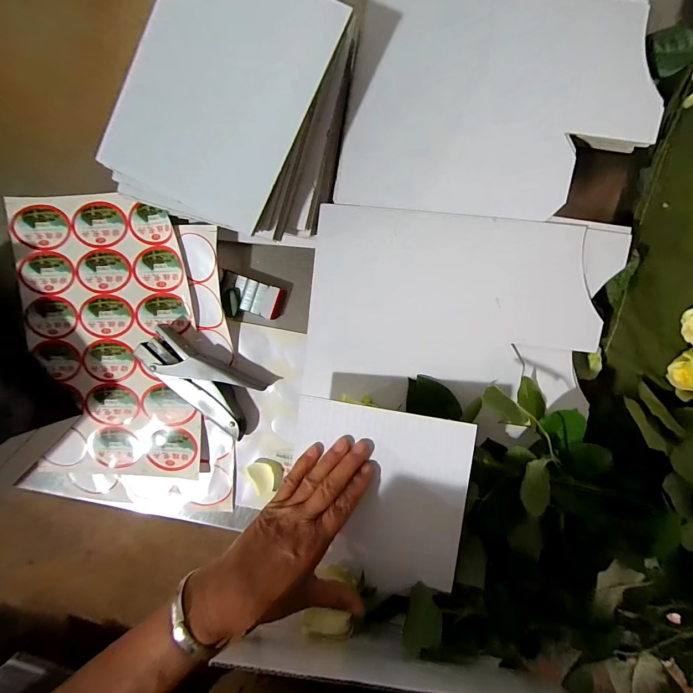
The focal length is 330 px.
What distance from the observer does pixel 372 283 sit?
0.326 metres

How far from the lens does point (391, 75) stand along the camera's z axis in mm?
309

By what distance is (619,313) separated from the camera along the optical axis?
1.082 feet

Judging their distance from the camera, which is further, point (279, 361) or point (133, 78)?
point (279, 361)

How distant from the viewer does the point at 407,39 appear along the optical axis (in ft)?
1.001

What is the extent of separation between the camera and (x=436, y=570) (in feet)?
0.963

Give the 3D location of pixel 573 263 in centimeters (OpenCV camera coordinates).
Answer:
(21.2, -7.8, 30.8)

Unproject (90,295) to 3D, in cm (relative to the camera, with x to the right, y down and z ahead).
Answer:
(-29.9, -5.9, 38.5)

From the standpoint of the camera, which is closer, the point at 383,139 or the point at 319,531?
the point at 319,531

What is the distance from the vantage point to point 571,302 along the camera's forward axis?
12.26 inches

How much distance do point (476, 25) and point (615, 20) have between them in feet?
0.385

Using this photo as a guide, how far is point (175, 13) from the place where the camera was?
0.883 ft

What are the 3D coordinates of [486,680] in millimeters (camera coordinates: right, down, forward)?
(109, 259, 256)

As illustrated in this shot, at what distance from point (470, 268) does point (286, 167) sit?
19.2 centimetres

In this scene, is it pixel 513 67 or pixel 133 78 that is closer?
pixel 133 78

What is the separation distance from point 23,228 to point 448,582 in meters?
0.593

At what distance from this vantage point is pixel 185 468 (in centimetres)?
39.1

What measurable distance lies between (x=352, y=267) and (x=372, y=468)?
18.9 cm

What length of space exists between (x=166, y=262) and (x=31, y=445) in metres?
0.259

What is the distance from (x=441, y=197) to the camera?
31.4 centimetres

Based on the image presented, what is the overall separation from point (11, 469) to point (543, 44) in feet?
2.334
